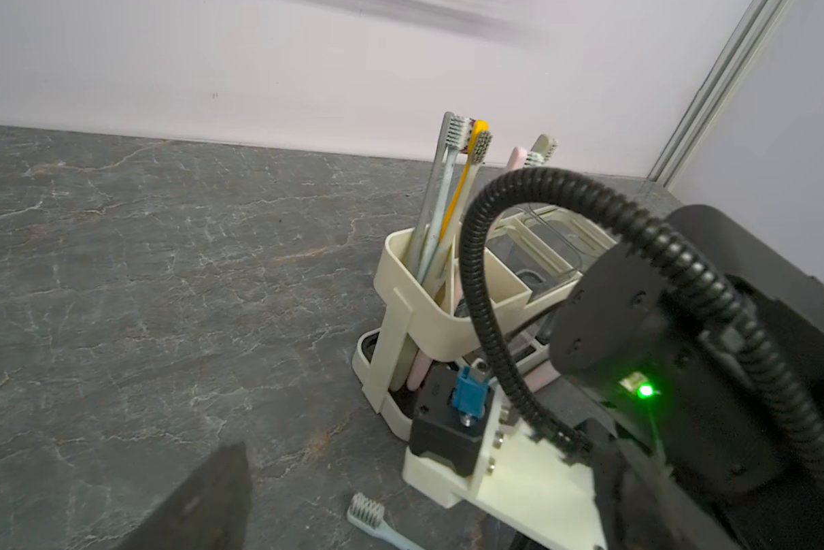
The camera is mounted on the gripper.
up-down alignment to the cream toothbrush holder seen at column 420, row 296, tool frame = down: 3 in
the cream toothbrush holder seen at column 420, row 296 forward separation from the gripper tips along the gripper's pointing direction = 6 in
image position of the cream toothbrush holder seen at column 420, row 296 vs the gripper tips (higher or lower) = higher
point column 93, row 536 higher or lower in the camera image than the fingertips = lower
